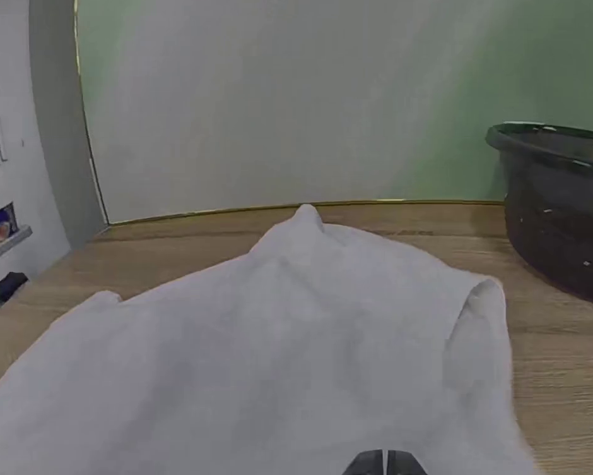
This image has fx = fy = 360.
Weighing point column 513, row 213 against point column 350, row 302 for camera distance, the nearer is point column 350, row 302.
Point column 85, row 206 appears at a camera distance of 741mm.
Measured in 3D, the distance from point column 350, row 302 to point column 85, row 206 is 689mm.
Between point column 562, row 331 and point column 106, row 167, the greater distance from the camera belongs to point column 106, row 167.
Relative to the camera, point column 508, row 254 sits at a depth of 400mm.
